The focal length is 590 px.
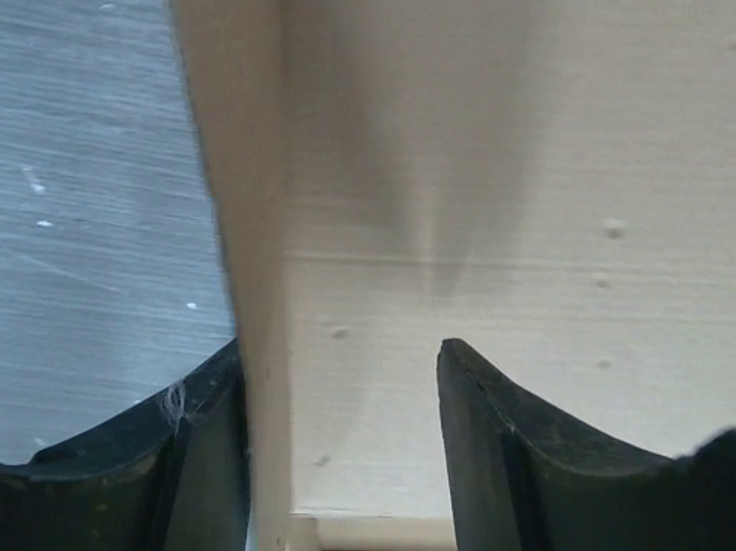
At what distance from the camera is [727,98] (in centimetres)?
15.1

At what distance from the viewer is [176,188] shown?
0.579ft

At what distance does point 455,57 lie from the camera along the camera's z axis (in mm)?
145

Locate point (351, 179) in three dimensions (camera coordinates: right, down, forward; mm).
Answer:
(-5, -26, 163)

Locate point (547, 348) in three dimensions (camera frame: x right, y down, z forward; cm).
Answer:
(5.9, 2.4, 19.7)

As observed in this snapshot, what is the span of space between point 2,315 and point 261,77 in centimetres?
15.1

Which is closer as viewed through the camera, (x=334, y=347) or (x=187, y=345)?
(x=334, y=347)

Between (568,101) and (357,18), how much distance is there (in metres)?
0.058

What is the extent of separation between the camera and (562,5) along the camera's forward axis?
0.137m

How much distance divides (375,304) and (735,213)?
0.109m

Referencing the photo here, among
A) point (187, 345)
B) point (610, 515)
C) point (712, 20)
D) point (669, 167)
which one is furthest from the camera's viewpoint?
point (187, 345)

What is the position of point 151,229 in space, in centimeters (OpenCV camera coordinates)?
(-7.0, -1.5, 18.8)

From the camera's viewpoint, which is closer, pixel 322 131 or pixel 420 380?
pixel 322 131

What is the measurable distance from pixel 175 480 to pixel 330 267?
0.108m

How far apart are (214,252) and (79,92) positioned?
0.064m

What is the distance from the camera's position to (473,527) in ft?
0.344

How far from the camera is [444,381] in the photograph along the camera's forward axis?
136 millimetres

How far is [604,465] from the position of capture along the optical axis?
0.068 m

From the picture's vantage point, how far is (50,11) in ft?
0.457

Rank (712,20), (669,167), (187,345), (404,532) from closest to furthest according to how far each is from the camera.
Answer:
(712,20), (669,167), (187,345), (404,532)

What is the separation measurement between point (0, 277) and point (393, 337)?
14.0cm

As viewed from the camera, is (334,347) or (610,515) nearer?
(610,515)

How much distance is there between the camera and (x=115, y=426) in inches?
3.40
